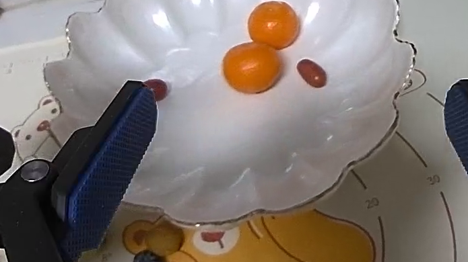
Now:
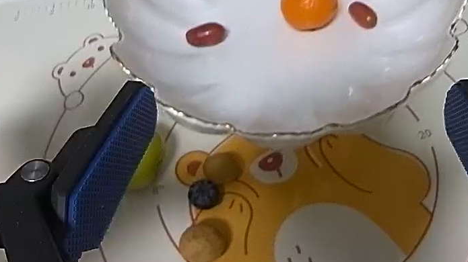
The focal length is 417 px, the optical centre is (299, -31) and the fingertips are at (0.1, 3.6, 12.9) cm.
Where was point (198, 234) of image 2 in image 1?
out of view
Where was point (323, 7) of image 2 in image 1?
[265, 70]
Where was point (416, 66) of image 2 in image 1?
[363, 132]
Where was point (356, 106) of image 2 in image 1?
[300, 176]
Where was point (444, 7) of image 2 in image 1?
[391, 69]
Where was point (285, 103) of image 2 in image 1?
[227, 172]
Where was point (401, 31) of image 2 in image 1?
[349, 93]
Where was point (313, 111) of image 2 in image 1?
[255, 181]
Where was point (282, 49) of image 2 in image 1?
[226, 114]
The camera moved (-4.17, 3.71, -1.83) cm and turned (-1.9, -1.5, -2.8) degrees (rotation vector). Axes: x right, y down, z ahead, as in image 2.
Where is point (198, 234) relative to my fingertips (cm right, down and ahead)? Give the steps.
Match in image 1: out of view, so can't triangulate
Depth by eye ~ 20.0 cm
Right of the camera ~ -5.9 cm
Down from the camera ~ 15.4 cm
From the fingertips = (right, down, depth) - fingertips = (-5.9, 15.4, 20.0) - (0.1, 3.6, 12.9) = (-6.0, 11.8, 7.1) cm
Between the fingers? no
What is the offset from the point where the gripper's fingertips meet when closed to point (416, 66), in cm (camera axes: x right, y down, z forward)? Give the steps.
Match in image 1: (363, 132)
Lens distortion: too large to triangulate
Depth by eye ~ 29.0 cm
Right of the camera ~ 8.6 cm
Down from the camera ~ 7.1 cm
From the fingertips = (right, down, depth) - fingertips = (8.6, 7.1, 29.0) - (0.1, 3.6, 12.9) = (8.5, 3.5, 16.1) cm
Between the fingers? no
